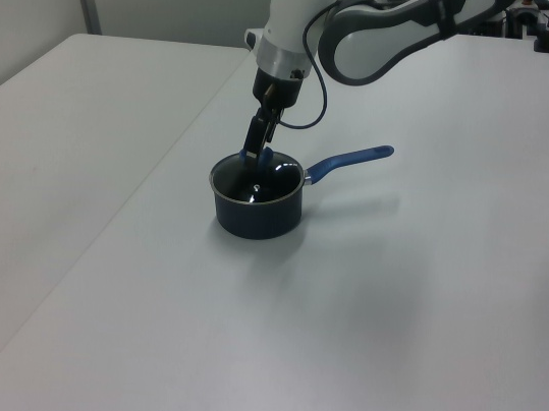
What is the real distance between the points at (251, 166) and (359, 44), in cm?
30.2
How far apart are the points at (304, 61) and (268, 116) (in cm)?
10.7
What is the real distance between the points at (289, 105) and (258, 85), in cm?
5.8
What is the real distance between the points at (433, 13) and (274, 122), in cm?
31.0
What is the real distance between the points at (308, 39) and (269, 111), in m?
0.133
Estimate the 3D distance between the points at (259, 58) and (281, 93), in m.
0.063
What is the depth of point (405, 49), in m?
0.806
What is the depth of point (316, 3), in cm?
86.2
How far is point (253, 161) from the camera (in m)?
1.016
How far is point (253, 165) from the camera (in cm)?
102.9
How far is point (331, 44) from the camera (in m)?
0.813
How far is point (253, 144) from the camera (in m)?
0.996
